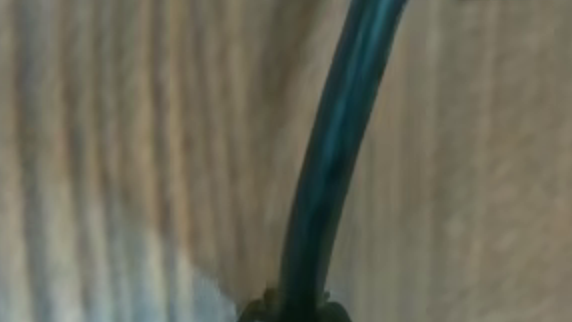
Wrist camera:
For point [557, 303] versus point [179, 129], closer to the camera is point [179, 129].
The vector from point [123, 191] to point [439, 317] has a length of 6.2 centimeters.
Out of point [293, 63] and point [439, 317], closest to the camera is point [293, 63].
